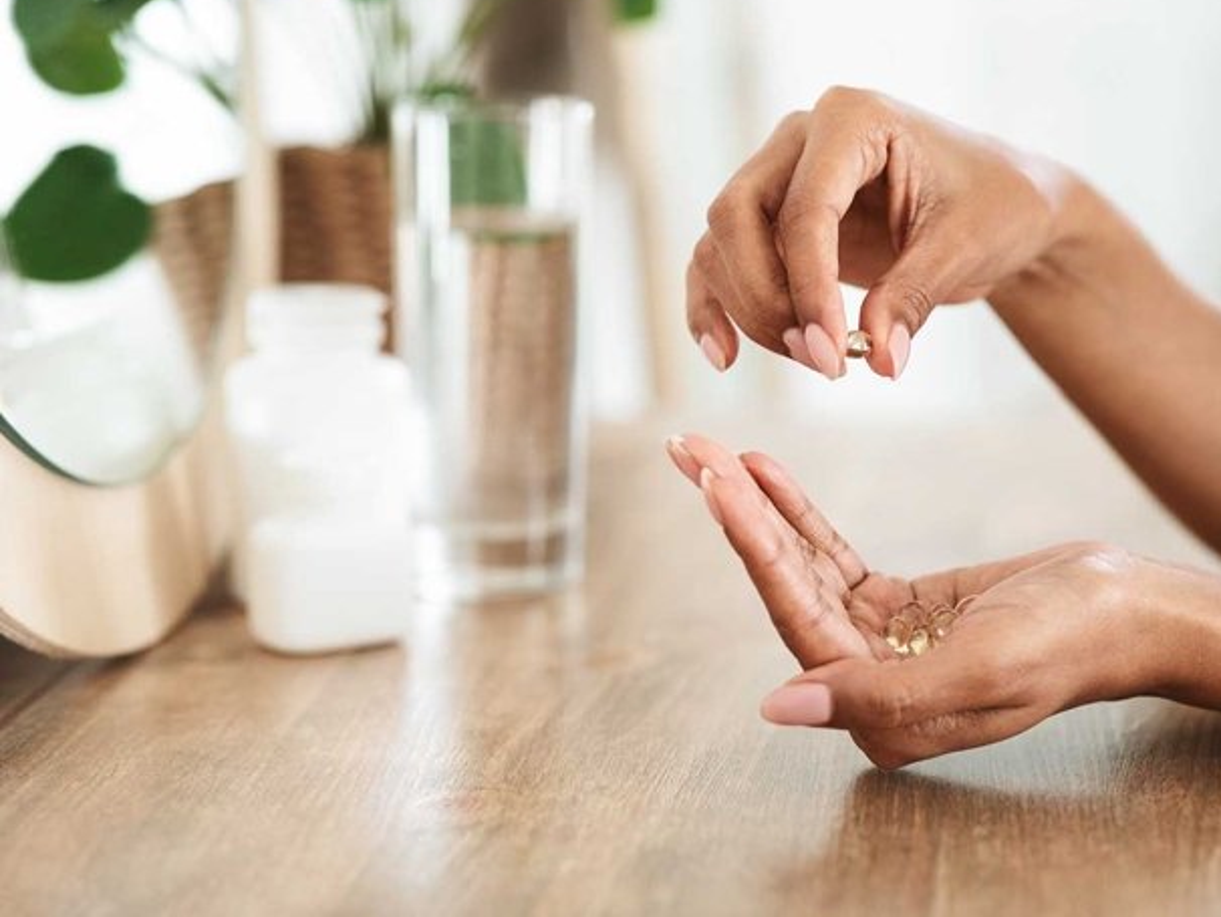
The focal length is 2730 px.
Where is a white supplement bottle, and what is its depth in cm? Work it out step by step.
Location: (319, 470)
Edges: (311, 285), (331, 647)
Span in the image = √((331 - 311)² + (647 - 285)²) = 363 px
True span ≈ 10.3 cm
Distance from the camera = focal length × true span / span in the image = 2730 × 10.3 / 363 = 77.5 cm
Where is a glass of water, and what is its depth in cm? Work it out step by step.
Location: (494, 335)
Edges: (486, 105), (502, 593)
Span in the image = √((502 - 486)² + (593 - 105)²) = 488 px
True span ≈ 14.9 cm
Distance from the camera = focal length × true span / span in the image = 2730 × 14.9 / 488 = 83.4 cm
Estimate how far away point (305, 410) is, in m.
0.767
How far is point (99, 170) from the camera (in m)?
0.755
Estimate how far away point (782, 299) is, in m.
0.698
